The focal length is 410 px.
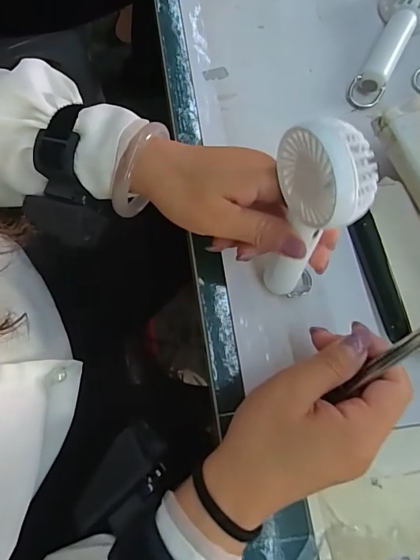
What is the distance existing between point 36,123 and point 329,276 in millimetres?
252

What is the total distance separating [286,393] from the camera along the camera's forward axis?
255 millimetres

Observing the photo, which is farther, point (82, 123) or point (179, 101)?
point (179, 101)

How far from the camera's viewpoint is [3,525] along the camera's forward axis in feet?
0.69

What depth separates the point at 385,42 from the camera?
37.0 cm

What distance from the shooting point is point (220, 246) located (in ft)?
0.96

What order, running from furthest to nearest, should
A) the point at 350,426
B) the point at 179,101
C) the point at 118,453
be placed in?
1. the point at 179,101
2. the point at 118,453
3. the point at 350,426

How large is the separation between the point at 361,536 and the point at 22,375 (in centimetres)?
23.6

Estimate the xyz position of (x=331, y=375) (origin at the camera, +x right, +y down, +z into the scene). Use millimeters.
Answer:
(68, 50, 262)

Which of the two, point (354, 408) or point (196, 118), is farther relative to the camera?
point (196, 118)

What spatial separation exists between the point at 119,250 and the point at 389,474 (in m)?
0.28

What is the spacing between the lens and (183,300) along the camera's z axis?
39.75 inches

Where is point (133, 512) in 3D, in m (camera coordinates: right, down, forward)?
(-0.049, 0.133, 0.278)

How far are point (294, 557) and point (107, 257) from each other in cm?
26.7

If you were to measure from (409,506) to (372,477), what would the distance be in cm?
2.7

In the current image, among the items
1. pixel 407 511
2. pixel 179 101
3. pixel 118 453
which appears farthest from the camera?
pixel 179 101

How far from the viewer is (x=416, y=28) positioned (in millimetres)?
387

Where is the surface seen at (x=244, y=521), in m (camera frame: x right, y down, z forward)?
(0.016, 0.122, 0.251)

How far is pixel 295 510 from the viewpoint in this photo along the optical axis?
0.31 meters

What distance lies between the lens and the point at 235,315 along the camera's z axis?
32.6 cm

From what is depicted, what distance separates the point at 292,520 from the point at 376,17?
443mm

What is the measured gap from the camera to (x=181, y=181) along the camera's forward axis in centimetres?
24.9

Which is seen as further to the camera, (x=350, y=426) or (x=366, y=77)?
(x=366, y=77)
